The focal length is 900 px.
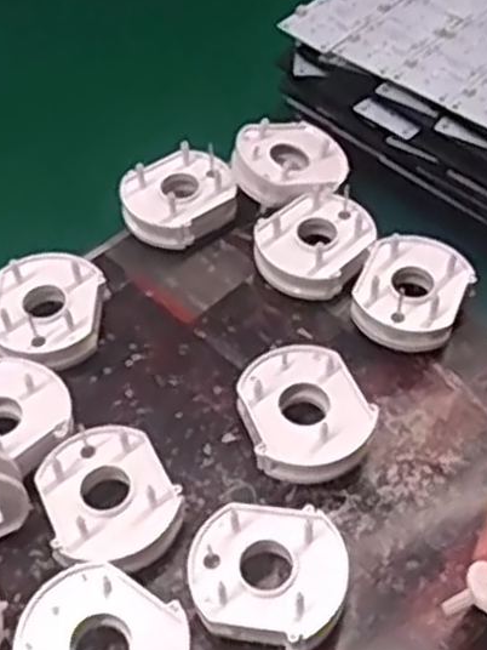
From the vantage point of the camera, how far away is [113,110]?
40.64 inches

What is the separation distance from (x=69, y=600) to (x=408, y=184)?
34.1 centimetres

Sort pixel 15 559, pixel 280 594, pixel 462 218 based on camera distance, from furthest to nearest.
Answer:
1. pixel 462 218
2. pixel 15 559
3. pixel 280 594

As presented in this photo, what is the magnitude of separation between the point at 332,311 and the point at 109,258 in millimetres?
145

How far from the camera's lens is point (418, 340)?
491 millimetres

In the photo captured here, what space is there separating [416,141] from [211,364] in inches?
7.52

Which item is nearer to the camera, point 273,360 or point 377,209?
point 273,360

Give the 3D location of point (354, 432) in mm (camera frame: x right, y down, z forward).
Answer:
(54, 52, 438)

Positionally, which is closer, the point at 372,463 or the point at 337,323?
the point at 372,463

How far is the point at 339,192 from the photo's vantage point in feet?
1.814

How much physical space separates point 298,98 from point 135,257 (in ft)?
0.541

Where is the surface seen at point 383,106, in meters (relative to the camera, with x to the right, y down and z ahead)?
(0.089, -0.139, 0.566)

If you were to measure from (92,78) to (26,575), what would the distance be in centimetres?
68.1

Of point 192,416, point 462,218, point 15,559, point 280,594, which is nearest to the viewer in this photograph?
point 280,594

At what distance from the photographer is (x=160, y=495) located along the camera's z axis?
423mm

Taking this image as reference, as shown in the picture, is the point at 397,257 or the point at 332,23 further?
the point at 332,23

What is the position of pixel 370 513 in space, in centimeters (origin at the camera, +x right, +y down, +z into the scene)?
(6.3, 9.4, 44.6)

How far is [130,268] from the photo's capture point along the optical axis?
0.554m

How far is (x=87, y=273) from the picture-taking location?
510mm

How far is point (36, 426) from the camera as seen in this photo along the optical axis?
0.445 meters

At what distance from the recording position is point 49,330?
0.489m

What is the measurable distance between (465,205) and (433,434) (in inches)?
6.12

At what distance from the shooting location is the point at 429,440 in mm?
473
